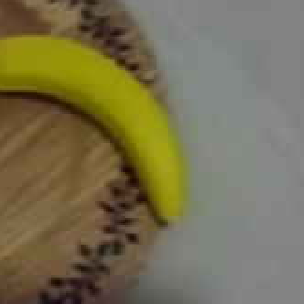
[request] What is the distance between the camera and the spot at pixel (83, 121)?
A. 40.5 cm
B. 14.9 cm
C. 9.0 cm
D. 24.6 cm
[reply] A
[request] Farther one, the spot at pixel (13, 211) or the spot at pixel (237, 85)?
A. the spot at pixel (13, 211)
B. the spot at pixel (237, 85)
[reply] B
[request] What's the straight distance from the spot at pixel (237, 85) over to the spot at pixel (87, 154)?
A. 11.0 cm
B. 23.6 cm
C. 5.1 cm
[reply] A
